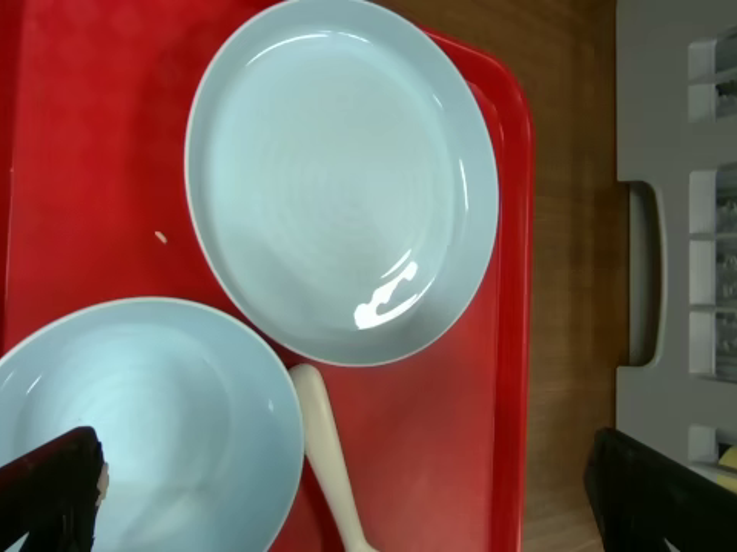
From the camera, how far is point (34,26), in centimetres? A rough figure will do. 19
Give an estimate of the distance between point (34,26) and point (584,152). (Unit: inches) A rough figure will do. 14
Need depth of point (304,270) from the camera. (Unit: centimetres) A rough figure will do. 26
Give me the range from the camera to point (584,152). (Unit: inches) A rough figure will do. 16
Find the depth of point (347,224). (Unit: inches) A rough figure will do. 11
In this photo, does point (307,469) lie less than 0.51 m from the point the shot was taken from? Yes
